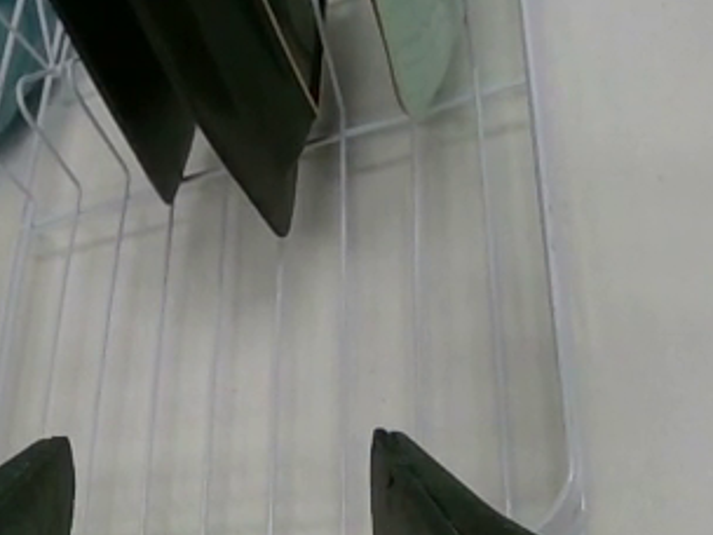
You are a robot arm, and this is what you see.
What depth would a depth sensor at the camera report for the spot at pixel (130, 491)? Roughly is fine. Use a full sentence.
The distance between the lens and the spot at pixel (130, 491) is 16 in.
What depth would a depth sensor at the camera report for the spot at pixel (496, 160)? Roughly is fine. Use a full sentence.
The distance between the lens and the spot at pixel (496, 160) is 16 in.
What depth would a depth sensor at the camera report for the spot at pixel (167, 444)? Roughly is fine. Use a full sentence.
The distance between the lens and the spot at pixel (167, 444) is 16 in.
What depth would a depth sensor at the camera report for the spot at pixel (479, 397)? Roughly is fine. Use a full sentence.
The distance between the lens and the spot at pixel (479, 397) is 14 in.
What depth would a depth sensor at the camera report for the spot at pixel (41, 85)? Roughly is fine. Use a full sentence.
The distance between the lens and the spot at pixel (41, 85) is 23 in.
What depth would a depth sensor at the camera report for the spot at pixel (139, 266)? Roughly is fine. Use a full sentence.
The distance between the lens and the spot at pixel (139, 266) is 18 in.
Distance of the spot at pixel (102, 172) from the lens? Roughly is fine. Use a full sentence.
In this image, the depth of the spot at pixel (102, 172) is roughly 20 in.
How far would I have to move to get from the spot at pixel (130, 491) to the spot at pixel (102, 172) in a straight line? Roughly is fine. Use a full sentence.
The distance from the spot at pixel (130, 491) to the spot at pixel (102, 172) is 8 in.
